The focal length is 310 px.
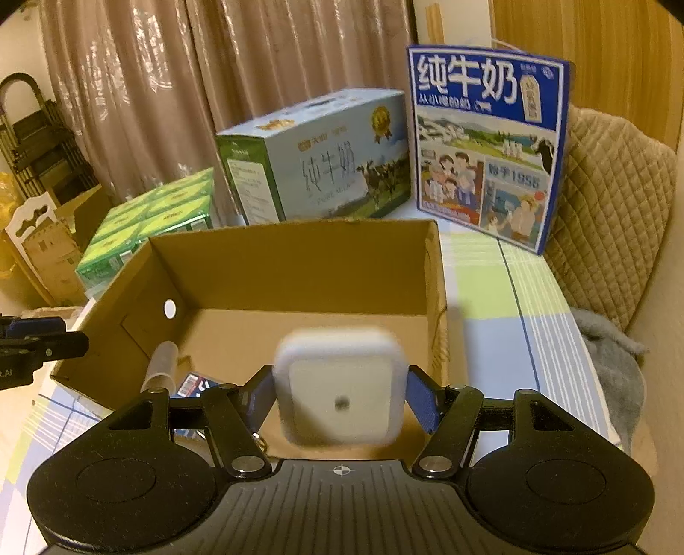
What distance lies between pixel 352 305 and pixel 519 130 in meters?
0.303

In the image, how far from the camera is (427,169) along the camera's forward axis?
458 millimetres

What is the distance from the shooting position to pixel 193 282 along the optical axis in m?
0.381

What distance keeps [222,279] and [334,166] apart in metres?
0.203

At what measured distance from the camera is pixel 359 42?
36.44 inches

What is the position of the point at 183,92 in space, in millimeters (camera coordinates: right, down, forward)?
(-703, -911, 1087)

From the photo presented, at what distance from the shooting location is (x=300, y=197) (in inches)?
14.84

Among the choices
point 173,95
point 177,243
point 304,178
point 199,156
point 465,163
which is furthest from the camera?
point 199,156

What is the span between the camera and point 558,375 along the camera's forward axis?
0.888 ft

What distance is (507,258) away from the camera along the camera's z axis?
407 mm

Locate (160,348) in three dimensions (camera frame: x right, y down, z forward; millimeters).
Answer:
(-228, 65, 353)

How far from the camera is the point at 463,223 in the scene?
1.538 feet

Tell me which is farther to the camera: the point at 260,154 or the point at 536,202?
the point at 536,202

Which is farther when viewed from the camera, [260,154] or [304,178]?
[304,178]

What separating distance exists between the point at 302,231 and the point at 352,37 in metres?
1.085

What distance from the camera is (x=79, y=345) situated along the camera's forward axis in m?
0.224

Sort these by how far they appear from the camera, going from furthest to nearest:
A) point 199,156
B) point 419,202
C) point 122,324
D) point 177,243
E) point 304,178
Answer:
point 199,156 → point 419,202 → point 304,178 → point 177,243 → point 122,324

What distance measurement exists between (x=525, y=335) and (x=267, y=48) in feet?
4.470

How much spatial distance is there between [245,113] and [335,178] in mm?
1047

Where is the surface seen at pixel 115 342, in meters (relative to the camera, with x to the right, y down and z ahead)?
(-0.248, 0.051, 0.286)

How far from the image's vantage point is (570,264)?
0.507 metres

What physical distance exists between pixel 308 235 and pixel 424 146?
0.264 m

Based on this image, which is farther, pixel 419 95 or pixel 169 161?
pixel 169 161
